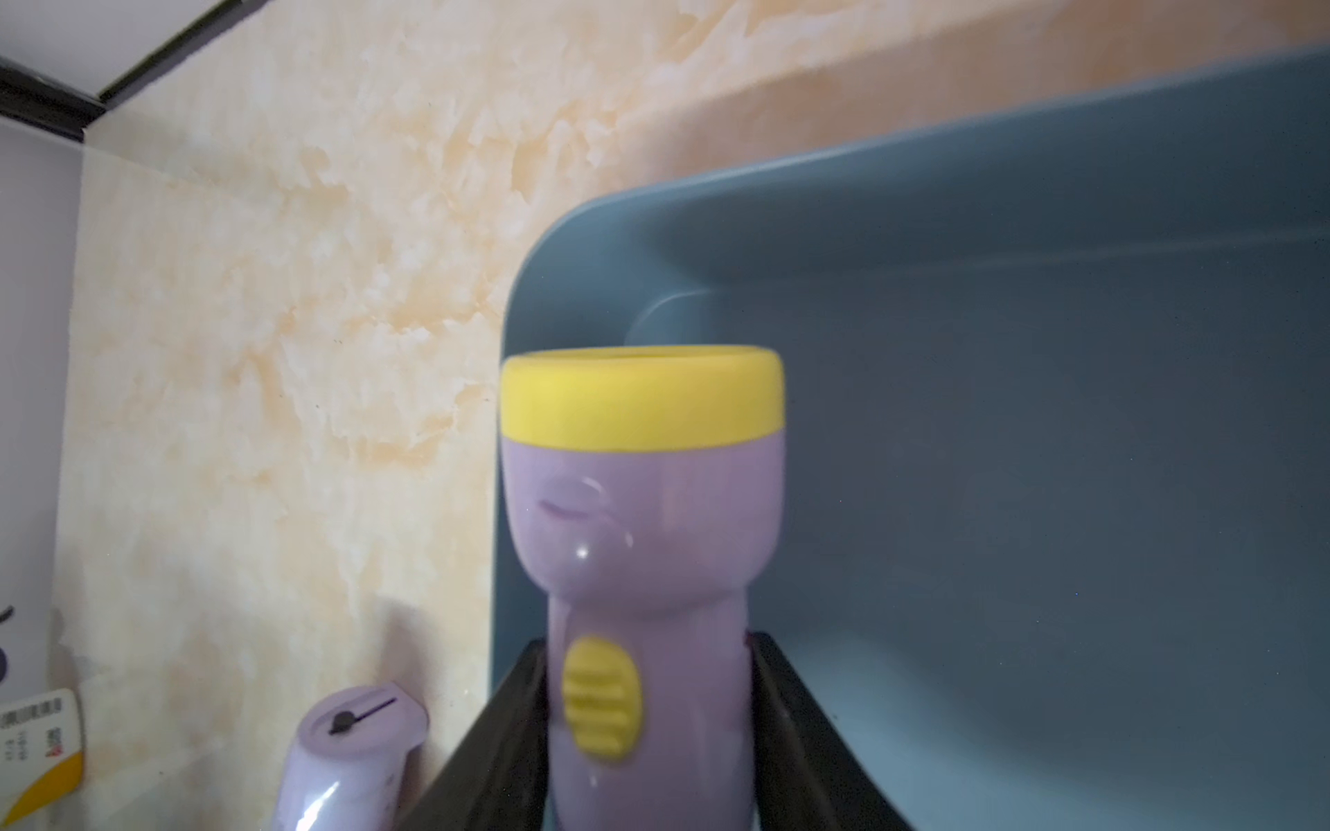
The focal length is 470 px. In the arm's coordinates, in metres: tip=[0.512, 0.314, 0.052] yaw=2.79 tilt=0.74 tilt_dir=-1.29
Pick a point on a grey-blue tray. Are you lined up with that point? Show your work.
Grey-blue tray: at (1036, 292)
Where the gripper would land if it went straight down: (654, 670)
Error right in the image ≈ 0.071 m
Error up in the image ≈ 0.070 m
Image right, in the arm's axes = (cos(yaw), sin(yaw)) = (cos(2.79), sin(2.79)) = (-0.939, 0.344)
Image up, in the arm's axes = (-sin(yaw), cos(yaw)) = (-0.344, -0.939)
Move = error right × image right + error up × image up = 0.071 × (-0.939, 0.344) + 0.070 × (-0.344, -0.939) = (-0.091, -0.041) m
Goal = tip + move = (0.512, 0.314) + (-0.091, -0.041) = (0.421, 0.273) m
Distance to move = √((-0.091)² + (-0.041)²) = 0.100 m
Lined up (within 0.02 m)? 0.100 ≥ 0.02, so no
